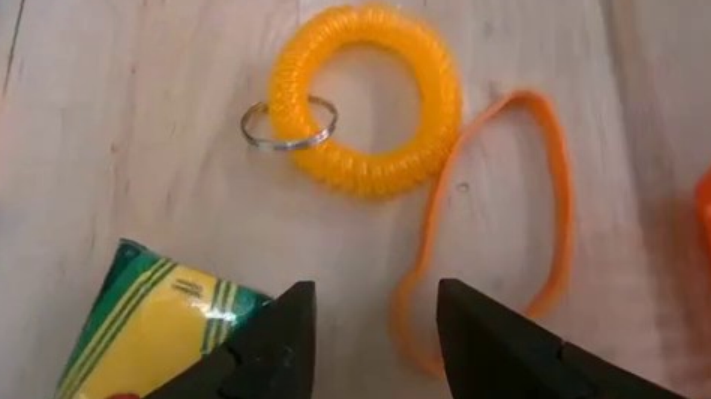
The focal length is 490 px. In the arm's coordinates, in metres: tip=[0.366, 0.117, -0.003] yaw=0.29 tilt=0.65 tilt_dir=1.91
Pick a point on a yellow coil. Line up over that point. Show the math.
Yellow coil: at (381, 174)
Where the gripper would land: (386, 312)
Gap right in the image ≈ -0.001 m
Gap up in the image ≈ 0.033 m
Image right, in the arm's axes = (cos(yaw), sin(yaw)) = (cos(0.29), sin(0.29)) = (0.958, 0.286)
Image up, in the arm's axes = (-sin(yaw), cos(yaw)) = (-0.286, 0.958)
Move = gap right × image right + gap up × image up = -0.001 × (0.958, 0.286) + 0.033 × (-0.286, 0.958) = (-0.010, 0.031) m
Goal = tip + move = (0.366, 0.117) + (-0.010, 0.031) = (0.356, 0.148) m
Distance to move = √((-0.010)² + 0.031²) = 0.033 m
Lined up before the move (within 0.02 m)? 0.033 ≥ 0.02, so no
